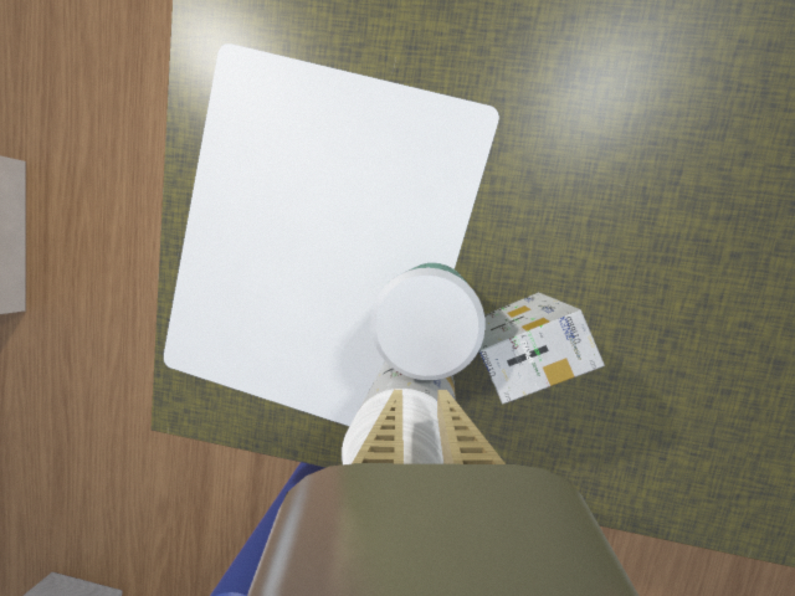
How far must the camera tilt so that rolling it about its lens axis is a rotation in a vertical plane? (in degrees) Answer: ~80°
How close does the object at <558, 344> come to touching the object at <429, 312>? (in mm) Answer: ~5 mm
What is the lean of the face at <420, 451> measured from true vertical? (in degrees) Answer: ~26°
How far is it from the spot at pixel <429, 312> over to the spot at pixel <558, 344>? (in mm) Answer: ~85 mm
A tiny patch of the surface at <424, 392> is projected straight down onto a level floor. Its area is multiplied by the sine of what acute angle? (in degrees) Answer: ~0°
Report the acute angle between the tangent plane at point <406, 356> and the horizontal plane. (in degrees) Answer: ~0°
